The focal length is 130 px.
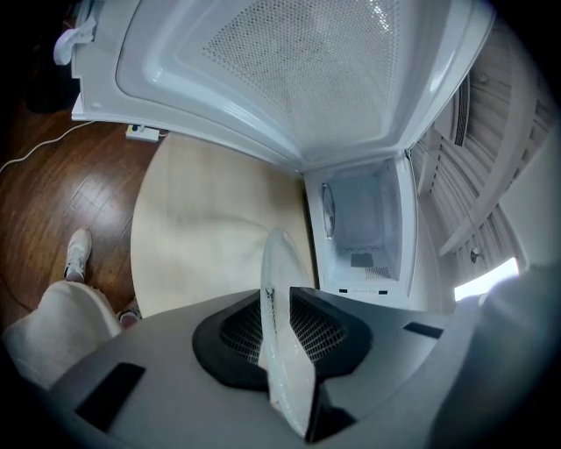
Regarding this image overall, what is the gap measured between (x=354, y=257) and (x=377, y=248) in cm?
11.3

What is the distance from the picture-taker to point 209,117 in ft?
0.281

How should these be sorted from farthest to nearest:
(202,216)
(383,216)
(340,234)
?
(340,234) → (383,216) → (202,216)

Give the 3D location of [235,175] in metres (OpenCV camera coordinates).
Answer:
(-0.061, -0.063, 0.163)

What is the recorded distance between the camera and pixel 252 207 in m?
0.188

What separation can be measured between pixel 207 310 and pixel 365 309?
95 mm

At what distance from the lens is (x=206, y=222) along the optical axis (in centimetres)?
12.7

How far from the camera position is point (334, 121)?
132mm

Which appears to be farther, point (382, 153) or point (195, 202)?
point (382, 153)

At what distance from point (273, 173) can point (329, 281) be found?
12.20 inches

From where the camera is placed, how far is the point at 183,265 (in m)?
0.103

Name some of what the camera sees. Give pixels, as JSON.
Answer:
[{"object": "plate", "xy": [278, 332]}]

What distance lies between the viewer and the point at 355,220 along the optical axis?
0.502 m

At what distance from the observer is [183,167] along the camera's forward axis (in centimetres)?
10.7

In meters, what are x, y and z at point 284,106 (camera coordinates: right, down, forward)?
(0.003, -0.115, 0.105)

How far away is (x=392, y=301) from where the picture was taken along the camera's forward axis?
0.237 m

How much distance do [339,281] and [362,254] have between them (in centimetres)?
17.7

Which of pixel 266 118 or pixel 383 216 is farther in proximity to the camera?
pixel 383 216
